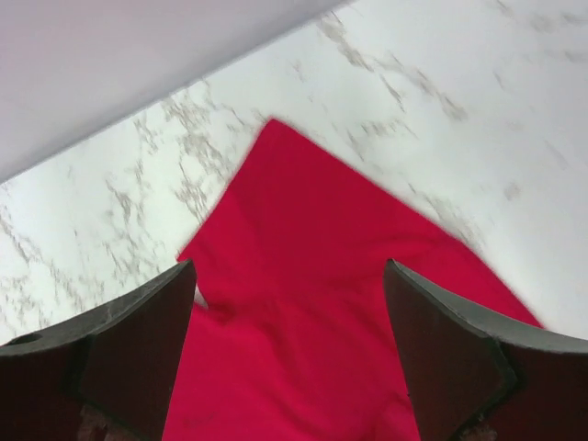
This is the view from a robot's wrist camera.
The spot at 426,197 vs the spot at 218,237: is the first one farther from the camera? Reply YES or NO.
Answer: NO
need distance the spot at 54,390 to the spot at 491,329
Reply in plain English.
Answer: The distance of the spot at 54,390 from the spot at 491,329 is about 88 mm.
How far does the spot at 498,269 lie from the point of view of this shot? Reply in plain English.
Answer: The distance from the camera to the spot at 498,269 is 271 mm.
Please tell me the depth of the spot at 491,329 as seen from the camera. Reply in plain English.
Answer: From the viewpoint of this photo, the spot at 491,329 is 79 mm away.
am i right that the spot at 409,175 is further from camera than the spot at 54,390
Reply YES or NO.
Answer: YES
